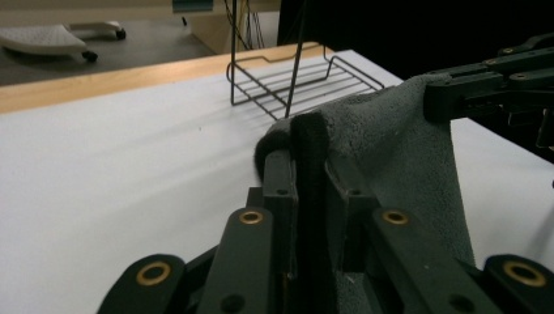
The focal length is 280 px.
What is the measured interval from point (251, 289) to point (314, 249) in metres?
0.045

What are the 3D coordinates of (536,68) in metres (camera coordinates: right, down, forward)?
(0.162, -0.056, 0.177)

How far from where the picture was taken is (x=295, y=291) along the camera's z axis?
8.9cm

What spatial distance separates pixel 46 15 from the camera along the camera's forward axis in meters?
1.084

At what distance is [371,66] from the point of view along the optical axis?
580mm

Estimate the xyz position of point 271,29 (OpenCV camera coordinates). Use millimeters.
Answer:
(-43, -858, 1900)

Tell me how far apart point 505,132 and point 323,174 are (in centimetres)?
134.5

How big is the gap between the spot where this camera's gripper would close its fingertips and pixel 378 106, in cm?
5.7

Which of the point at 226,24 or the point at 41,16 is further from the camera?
the point at 226,24

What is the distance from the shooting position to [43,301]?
190mm

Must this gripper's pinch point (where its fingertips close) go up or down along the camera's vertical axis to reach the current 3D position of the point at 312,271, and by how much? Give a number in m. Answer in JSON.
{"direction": "down", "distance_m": 0.028}

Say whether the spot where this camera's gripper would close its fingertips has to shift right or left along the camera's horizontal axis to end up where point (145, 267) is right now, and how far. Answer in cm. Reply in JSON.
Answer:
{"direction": "left", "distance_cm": 3.7}

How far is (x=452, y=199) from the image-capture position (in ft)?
0.517

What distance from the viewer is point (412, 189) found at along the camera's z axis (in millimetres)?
159

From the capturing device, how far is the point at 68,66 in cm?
148.8

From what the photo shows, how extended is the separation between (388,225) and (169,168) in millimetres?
269

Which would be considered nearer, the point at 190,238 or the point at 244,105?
the point at 190,238

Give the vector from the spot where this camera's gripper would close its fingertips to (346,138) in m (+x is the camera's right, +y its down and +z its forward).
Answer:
(0.018, -0.015, 0.001)

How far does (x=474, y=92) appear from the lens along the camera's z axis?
161 millimetres

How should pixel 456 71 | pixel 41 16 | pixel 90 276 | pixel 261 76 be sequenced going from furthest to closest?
pixel 41 16, pixel 261 76, pixel 90 276, pixel 456 71

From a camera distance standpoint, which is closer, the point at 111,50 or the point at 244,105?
the point at 244,105

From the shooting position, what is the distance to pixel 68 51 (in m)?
1.457

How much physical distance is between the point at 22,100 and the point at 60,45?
1.406 m

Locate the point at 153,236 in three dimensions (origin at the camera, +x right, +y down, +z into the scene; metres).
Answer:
(-0.104, 0.066, 0.237)

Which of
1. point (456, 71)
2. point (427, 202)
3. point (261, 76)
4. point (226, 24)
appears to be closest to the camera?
point (427, 202)

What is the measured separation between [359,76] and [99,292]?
0.501 m

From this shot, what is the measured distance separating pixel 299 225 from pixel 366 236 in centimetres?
2.6
